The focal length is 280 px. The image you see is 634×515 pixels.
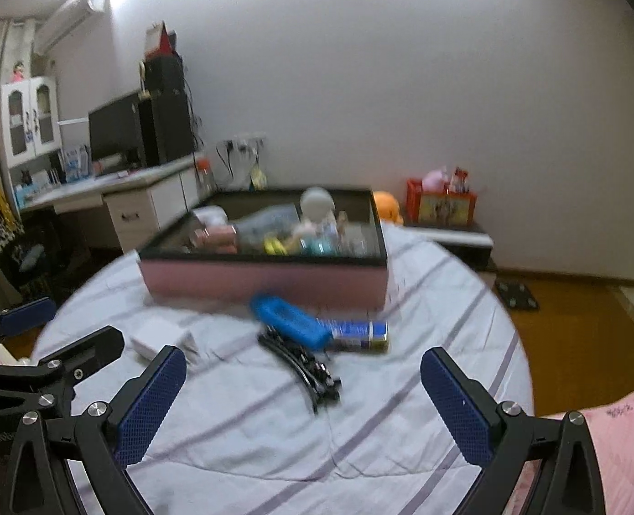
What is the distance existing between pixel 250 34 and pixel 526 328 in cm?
206.9

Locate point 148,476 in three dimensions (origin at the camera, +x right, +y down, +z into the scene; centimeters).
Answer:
(-10.6, 14.0, 11.4)

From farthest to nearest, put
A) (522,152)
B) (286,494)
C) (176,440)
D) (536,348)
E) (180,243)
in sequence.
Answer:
(522,152)
(536,348)
(180,243)
(176,440)
(286,494)

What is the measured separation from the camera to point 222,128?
4.454ft

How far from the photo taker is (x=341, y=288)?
0.27 metres

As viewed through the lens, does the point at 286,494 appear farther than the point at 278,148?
No

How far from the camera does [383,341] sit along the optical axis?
218 mm

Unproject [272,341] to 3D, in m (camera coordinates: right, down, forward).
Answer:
(-0.037, 0.070, 0.226)

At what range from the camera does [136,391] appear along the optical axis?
0.219 ft

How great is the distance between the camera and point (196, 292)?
29.0cm

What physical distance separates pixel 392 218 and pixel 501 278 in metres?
0.95

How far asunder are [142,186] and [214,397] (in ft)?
3.66

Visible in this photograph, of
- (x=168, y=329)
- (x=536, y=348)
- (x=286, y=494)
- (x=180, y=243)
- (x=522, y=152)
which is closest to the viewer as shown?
(x=286, y=494)

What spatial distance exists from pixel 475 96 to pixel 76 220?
298.6 cm

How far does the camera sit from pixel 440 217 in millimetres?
1228

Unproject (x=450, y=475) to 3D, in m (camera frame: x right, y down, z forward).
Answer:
(0.085, 0.131, 0.119)

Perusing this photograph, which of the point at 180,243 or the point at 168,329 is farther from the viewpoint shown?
the point at 180,243

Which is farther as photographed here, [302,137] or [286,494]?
[302,137]

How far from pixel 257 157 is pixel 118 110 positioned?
0.94m

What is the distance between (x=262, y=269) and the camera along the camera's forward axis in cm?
26.6

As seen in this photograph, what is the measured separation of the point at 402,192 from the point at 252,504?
147.7cm

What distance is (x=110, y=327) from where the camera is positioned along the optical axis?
0.11 meters

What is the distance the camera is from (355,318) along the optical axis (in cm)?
26.0
